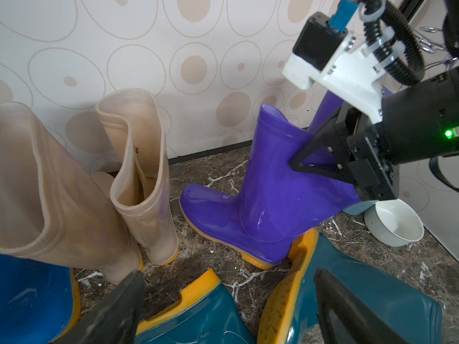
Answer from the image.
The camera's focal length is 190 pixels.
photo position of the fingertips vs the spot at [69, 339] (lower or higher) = higher
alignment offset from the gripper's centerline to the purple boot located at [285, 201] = 8.0 centimeters to the right, then 7.0 centimeters down
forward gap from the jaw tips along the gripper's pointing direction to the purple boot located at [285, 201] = 16.3 centimeters
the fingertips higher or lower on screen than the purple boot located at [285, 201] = lower
